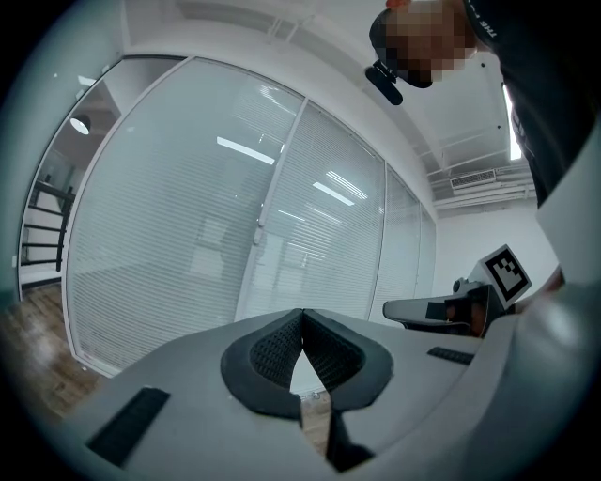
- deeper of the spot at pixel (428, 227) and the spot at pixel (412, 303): The spot at pixel (428, 227).
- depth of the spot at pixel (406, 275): 1483 millimeters.
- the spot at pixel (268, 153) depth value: 765 millimeters.
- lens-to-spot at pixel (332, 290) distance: 948 millimeters.
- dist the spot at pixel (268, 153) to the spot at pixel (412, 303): 927 millimeters.
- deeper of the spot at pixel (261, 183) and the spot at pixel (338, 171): The spot at pixel (338, 171).
